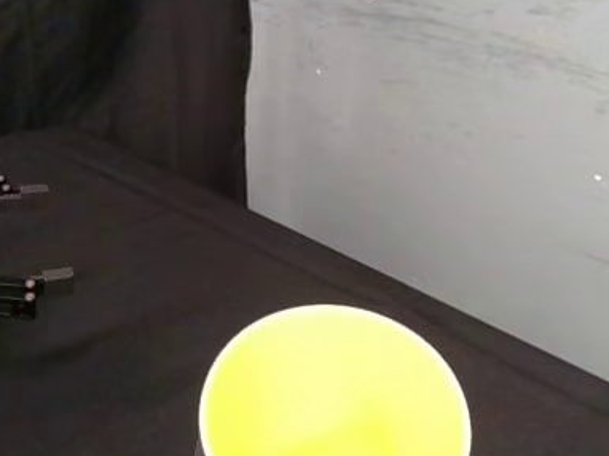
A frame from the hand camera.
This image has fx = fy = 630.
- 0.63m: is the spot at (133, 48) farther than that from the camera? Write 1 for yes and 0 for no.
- 1
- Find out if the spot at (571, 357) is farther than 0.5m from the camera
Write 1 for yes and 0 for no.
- 1
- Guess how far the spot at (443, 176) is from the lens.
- roughly 0.801m
